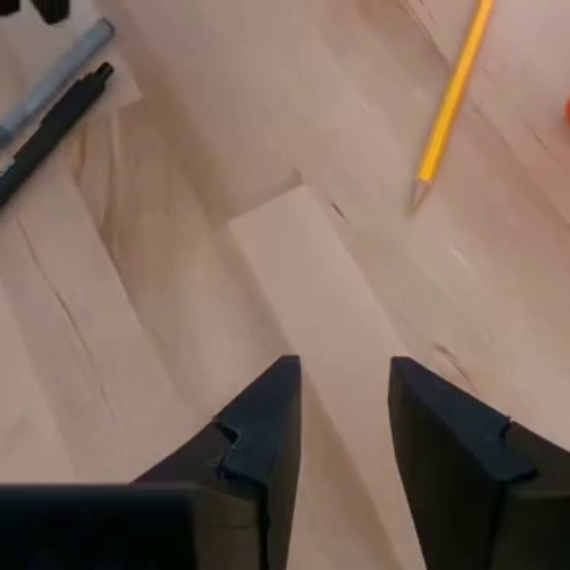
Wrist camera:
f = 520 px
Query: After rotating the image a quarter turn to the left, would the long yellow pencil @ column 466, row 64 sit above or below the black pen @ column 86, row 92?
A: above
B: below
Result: A
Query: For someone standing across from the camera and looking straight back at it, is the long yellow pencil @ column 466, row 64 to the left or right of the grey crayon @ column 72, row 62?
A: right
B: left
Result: B
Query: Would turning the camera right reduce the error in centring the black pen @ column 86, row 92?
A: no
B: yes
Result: A
